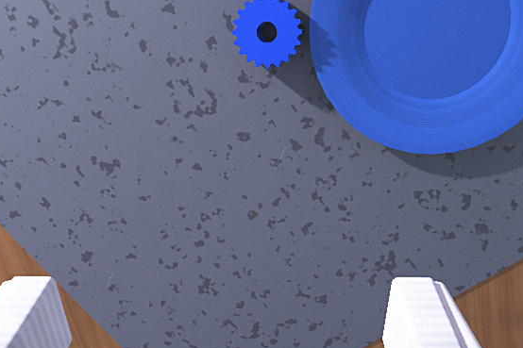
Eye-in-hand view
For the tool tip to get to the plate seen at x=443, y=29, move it 121mm to the right, 9mm up and 242mm forward.
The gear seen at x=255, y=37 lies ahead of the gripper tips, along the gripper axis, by 233mm.
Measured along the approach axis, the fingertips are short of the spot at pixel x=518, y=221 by 215mm.
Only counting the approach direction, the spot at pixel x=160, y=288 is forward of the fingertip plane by 228mm.
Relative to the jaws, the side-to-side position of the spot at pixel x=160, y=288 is 90mm to the left.
